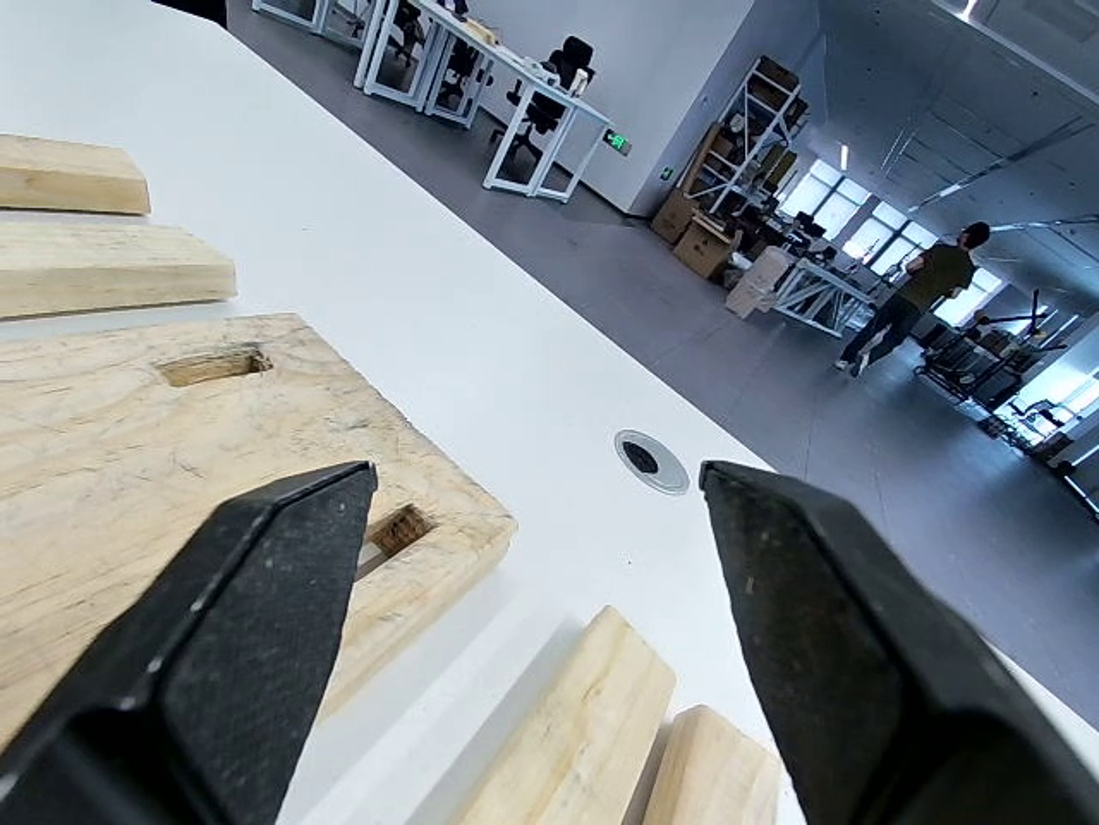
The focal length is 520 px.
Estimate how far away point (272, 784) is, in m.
0.07
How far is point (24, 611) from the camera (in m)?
0.10
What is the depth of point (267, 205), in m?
0.34
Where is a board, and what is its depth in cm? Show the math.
Pixel: (570, 763)
Opposite edges: (531, 712), (636, 782)
Apparent size = sqrt((636 - 531)^2 + (782 - 712)^2) = 126 px
True size ≈ 3.5 cm
Distance = focal length * true size / apparent size = 520 * 3.5 / 126 = 14.4 cm
